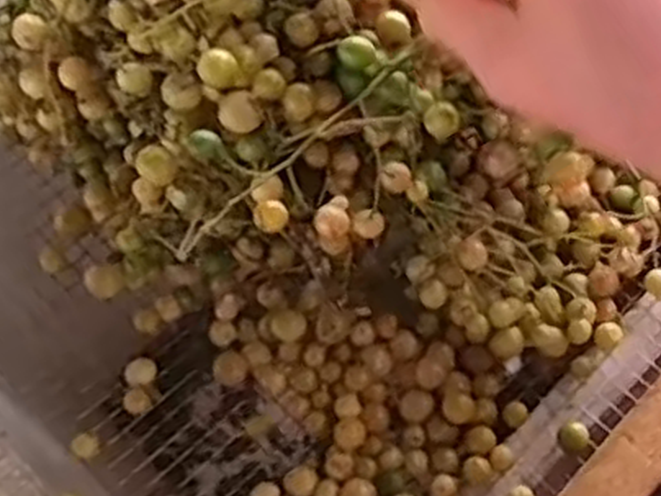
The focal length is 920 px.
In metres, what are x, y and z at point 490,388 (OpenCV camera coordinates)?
(0.077, 0.067, 0.426)

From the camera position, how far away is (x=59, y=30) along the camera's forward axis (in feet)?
1.39

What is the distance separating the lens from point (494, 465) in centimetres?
41.1

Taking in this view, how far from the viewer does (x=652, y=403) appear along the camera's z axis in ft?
1.28

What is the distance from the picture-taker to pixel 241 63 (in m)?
0.37

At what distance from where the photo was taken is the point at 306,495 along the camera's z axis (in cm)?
41.4

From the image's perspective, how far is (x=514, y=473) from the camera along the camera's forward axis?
1.362 feet

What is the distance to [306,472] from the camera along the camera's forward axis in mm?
418

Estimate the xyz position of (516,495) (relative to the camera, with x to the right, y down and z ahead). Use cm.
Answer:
(8.3, 11.0, 39.7)

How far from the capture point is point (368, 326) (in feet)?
1.46

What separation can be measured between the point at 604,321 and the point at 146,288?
0.722ft

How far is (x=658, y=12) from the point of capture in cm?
23.3

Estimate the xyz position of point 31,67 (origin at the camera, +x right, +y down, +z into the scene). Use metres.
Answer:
(-0.120, -0.075, 0.435)
